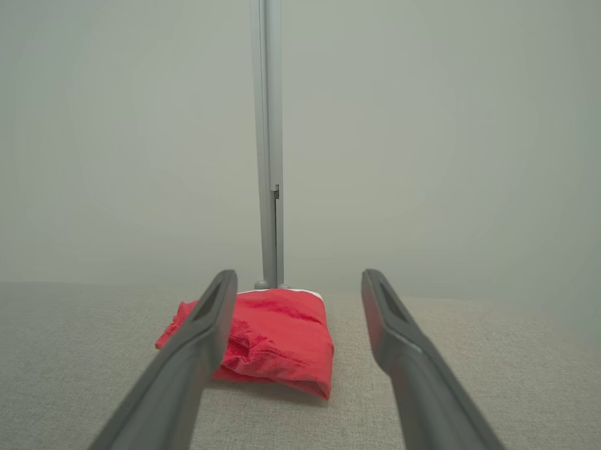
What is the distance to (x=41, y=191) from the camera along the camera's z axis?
82.1 centimetres

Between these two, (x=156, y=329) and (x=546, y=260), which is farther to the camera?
(x=546, y=260)

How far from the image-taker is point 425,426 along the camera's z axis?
0.189 feet

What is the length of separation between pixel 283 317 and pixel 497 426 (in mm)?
212

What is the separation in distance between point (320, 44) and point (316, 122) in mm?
153

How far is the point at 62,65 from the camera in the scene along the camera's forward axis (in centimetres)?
73.8

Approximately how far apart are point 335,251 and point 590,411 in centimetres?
55.3

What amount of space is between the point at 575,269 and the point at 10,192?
4.758 ft

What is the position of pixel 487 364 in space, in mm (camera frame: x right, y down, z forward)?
(203, 151, 322)

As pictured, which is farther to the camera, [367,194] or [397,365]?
[367,194]

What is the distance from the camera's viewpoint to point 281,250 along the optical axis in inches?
31.54

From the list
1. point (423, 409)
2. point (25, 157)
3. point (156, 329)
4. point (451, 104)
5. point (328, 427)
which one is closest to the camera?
point (423, 409)

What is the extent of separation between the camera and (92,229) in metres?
0.838

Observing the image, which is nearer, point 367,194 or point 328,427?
point 328,427

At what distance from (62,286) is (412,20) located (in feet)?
2.702

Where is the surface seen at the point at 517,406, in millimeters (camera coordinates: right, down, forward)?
(197, 165, 266)

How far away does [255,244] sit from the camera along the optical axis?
0.816 m

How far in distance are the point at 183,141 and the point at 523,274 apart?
869mm

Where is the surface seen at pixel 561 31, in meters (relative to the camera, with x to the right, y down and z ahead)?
(0.495, -0.368, 0.599)

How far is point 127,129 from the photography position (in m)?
0.765

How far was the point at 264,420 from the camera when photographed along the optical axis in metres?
0.243

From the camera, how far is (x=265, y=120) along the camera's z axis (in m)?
0.735

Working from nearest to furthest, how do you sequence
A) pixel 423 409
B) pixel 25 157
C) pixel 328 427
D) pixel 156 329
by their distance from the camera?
pixel 423 409, pixel 328 427, pixel 156 329, pixel 25 157
